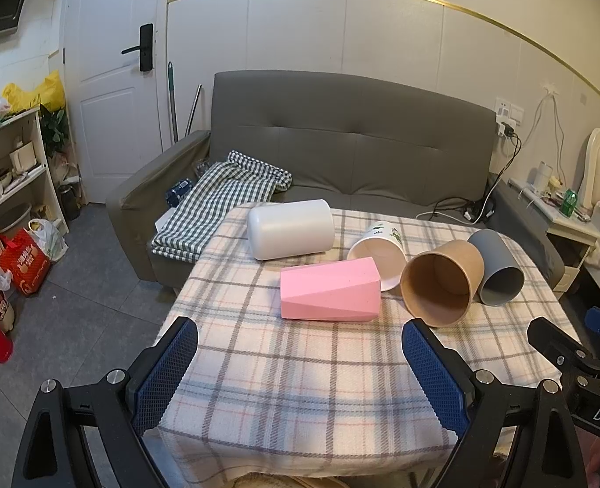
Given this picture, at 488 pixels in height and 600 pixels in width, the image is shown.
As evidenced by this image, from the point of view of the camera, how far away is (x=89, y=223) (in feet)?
4.304

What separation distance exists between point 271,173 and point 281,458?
3.069ft

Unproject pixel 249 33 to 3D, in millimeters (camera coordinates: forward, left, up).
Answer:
(847, 207, 862)

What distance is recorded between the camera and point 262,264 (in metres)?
0.347

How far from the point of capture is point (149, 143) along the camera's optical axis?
1.191m

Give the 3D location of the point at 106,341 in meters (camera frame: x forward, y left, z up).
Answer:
(0.728, 0.680, -0.343)

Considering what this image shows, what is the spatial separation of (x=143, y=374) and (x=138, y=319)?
963mm

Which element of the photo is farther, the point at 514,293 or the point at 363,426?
the point at 514,293

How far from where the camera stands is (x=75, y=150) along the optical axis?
1.258m

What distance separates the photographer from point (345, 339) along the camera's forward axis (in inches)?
10.25

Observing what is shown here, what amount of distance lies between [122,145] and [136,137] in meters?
0.126

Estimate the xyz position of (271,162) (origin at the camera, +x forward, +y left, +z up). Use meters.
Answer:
(1.017, 0.112, 0.319)

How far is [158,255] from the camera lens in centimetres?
69.4

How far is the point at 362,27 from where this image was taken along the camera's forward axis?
0.779 metres

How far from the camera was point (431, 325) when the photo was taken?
0.269 metres

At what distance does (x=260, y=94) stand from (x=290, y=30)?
31.1 cm

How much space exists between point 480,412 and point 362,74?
3.675 feet

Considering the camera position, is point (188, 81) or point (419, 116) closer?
point (419, 116)

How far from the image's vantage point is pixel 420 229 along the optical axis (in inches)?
17.66

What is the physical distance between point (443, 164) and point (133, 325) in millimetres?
1305

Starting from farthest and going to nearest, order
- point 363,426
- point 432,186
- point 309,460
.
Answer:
1. point 432,186
2. point 363,426
3. point 309,460

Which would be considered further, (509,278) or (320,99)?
(320,99)

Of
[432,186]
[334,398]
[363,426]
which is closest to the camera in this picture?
[363,426]
